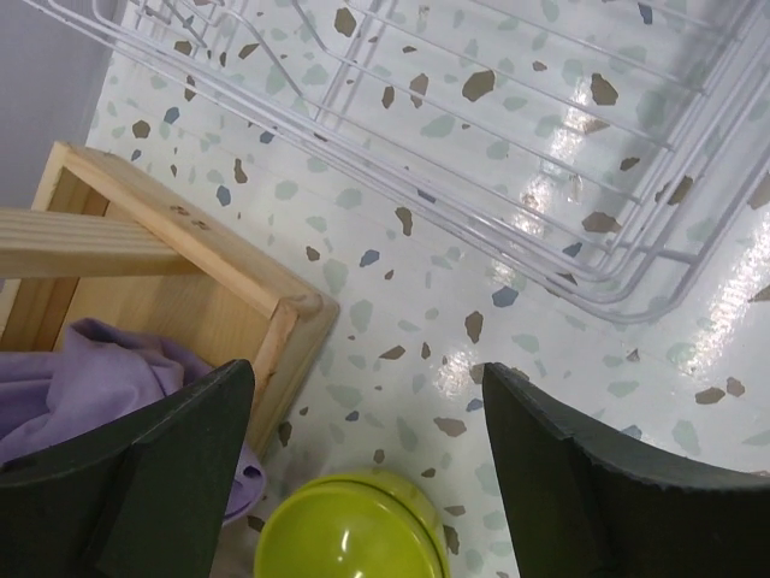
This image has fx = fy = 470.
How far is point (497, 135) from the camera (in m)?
0.278
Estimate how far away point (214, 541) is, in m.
0.116
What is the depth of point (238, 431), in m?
0.133
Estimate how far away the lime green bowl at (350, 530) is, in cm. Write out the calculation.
Physical size: about 10.1 cm
Opposite edges: (266, 523), (440, 523)
Size in pixels = 440 - 266 = 174 px
Depth = focal length * physical size / size in pixels = 470 * 10.1 / 174 = 27.3 cm
